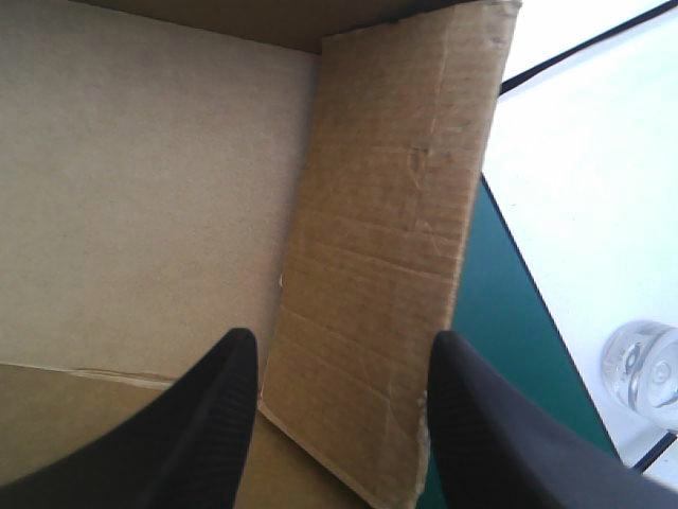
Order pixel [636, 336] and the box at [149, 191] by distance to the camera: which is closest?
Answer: box at [149, 191]
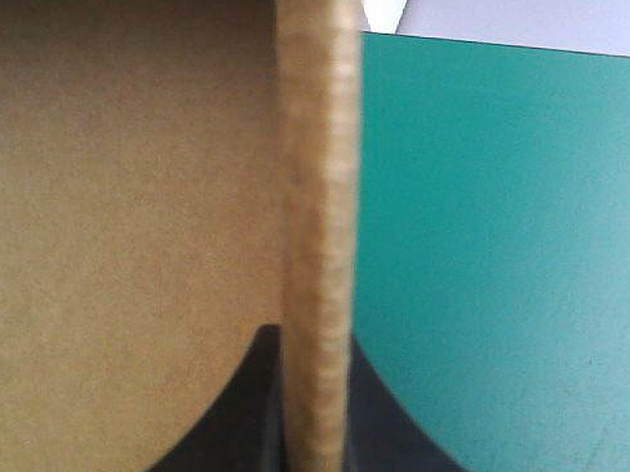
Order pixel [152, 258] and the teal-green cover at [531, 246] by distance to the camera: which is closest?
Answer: pixel [152, 258]
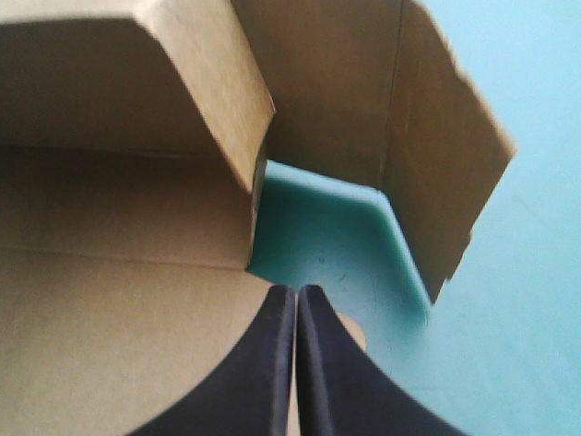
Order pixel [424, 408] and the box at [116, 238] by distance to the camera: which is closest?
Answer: pixel [424, 408]
